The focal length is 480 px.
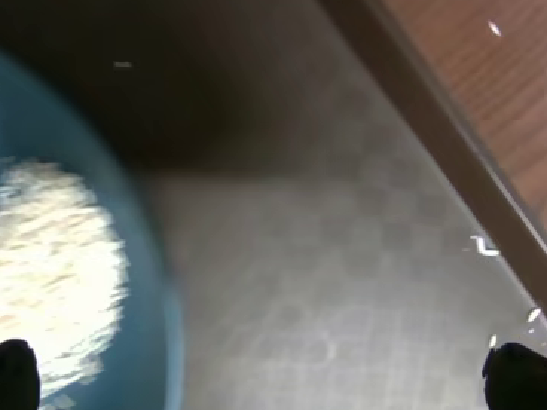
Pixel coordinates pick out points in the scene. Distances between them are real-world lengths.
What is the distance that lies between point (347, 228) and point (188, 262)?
0.211ft

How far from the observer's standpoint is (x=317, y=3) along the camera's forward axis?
18.3cm

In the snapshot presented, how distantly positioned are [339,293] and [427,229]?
44mm

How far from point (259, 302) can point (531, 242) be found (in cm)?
11.4

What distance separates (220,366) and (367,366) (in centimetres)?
6.0

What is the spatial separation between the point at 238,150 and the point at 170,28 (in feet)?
0.17

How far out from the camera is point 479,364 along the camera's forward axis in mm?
205

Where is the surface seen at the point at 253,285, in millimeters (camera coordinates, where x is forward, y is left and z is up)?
(192, 8, -32)

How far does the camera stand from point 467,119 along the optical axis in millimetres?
194

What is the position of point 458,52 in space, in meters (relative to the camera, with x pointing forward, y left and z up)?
(0.191, -0.073, 0.060)

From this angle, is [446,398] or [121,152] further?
[446,398]

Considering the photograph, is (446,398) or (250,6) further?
(446,398)

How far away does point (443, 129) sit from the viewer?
0.632 ft

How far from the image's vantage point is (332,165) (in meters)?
0.19

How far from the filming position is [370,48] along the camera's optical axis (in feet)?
0.61

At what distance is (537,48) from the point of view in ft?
0.64

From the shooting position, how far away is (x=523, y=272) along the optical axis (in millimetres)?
202

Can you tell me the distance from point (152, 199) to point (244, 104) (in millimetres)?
51

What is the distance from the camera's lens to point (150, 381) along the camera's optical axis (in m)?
0.19

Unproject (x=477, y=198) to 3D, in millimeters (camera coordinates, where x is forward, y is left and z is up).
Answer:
(196, -82, 3)
